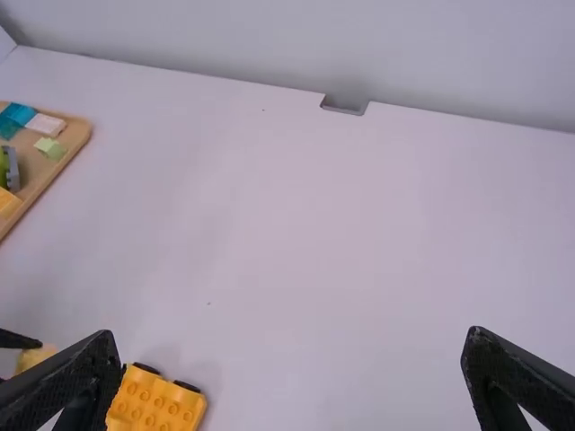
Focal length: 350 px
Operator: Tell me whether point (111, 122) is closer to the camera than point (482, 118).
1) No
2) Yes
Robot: 1
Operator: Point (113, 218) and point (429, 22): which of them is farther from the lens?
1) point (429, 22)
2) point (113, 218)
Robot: 2
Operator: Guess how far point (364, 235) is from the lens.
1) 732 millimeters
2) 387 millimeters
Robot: 2
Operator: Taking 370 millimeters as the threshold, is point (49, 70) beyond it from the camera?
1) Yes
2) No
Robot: 1
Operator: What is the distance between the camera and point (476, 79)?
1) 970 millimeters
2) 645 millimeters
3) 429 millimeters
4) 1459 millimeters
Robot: 3
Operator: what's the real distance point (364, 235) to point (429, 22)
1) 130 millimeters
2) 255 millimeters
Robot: 2
